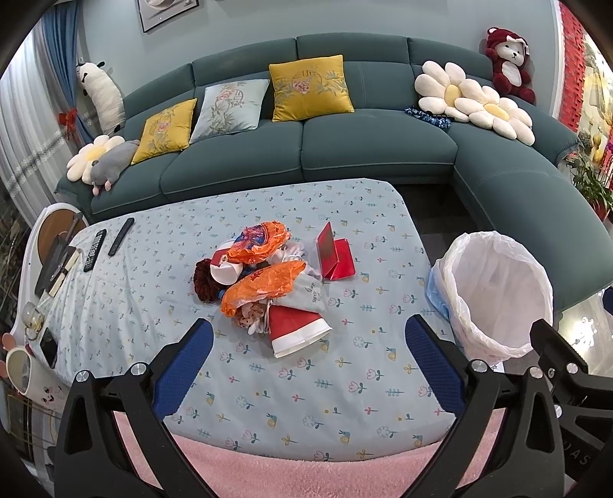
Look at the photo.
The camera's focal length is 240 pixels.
the point at (412, 141)–the point at (464, 168) distance (centimeters): 24.8
viewer distance to the point at (449, 135) (centimeters): 88.4
camera-to-point at (112, 178) distance (centimeters): 99.2
line length the point at (168, 220) to the point at (112, 178) (centimeters): 92.2
range to the point at (464, 168) (centimeters): 77.0
the point at (436, 424) camera range (centimeters): 21.0
the point at (412, 141) camera range (centimeters): 84.7
the point at (373, 220) depth estimate (centimeters): 47.2
